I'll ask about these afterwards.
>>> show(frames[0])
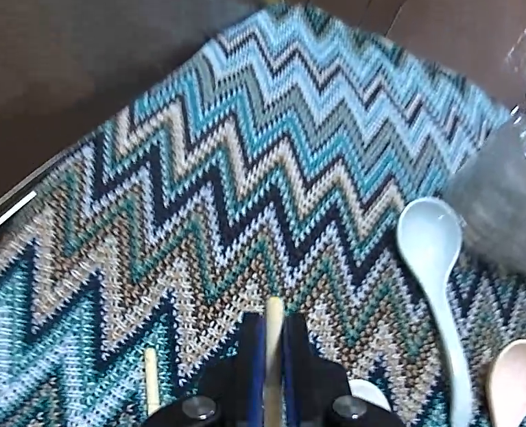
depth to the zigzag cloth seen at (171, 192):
0.252m
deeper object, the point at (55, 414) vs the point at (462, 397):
The point at (462, 397)
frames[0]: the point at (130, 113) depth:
0.278m
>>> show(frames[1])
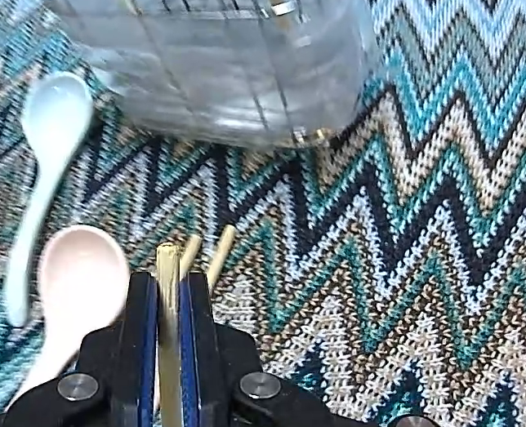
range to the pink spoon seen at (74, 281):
0.225m
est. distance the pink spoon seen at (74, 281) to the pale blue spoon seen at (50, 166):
0.082m
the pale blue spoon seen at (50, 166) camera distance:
0.271m
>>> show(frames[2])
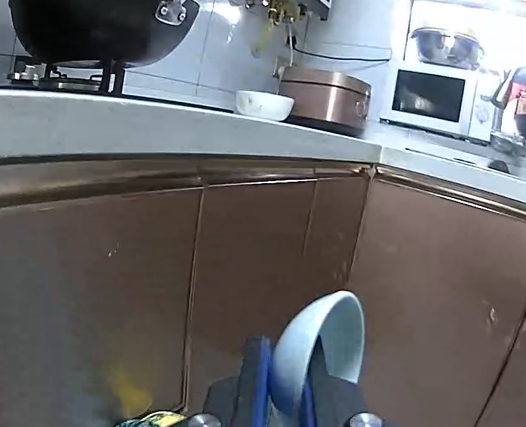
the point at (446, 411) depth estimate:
0.885m
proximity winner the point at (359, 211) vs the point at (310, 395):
The point at (310, 395)
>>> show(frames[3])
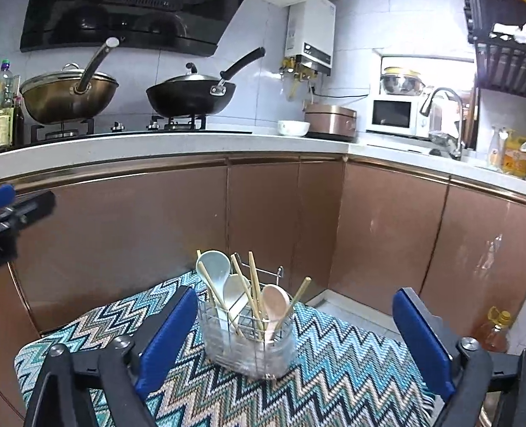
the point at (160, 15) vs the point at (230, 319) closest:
The point at (230, 319)
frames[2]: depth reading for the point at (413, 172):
0.889m
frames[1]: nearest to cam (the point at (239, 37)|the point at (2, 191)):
The point at (239, 37)
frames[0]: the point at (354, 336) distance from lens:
0.228m
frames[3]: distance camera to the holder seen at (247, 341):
0.319m
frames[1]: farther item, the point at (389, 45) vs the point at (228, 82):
The point at (389, 45)
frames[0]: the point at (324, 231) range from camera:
0.264m
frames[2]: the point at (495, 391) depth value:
0.808m
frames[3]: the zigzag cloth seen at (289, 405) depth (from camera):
0.290m
